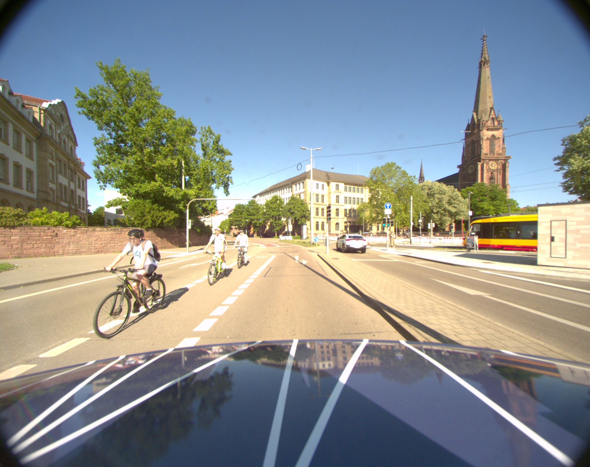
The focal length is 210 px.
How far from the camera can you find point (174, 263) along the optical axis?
13.4 metres

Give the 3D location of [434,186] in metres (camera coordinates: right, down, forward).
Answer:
(36.58, -13.13, 54.86)

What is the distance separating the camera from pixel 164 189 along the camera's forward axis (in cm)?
2004

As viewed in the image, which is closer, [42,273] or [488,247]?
[42,273]

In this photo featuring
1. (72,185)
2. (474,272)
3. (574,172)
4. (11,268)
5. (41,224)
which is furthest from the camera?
(72,185)

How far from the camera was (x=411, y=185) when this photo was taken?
1973 inches

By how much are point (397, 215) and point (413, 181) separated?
8.65m

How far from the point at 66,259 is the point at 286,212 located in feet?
159

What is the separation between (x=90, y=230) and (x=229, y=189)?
13713 millimetres

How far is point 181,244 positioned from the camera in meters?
25.5

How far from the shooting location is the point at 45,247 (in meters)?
14.7

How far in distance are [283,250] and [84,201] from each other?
55.7 metres

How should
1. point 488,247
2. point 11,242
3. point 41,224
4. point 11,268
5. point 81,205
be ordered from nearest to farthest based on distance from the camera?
1. point 11,268
2. point 11,242
3. point 41,224
4. point 488,247
5. point 81,205

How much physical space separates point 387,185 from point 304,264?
53246 mm

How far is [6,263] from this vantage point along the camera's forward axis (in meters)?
12.2

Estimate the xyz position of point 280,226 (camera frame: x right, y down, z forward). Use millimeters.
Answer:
(-5329, -3144, 69794)

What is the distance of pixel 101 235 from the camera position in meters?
17.3

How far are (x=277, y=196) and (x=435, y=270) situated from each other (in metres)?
62.9

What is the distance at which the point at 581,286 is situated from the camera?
6.65 m

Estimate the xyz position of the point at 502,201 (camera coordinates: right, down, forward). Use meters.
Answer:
(64.66, -10.66, 64.87)

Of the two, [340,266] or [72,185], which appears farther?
[72,185]

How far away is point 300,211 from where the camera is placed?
5690cm
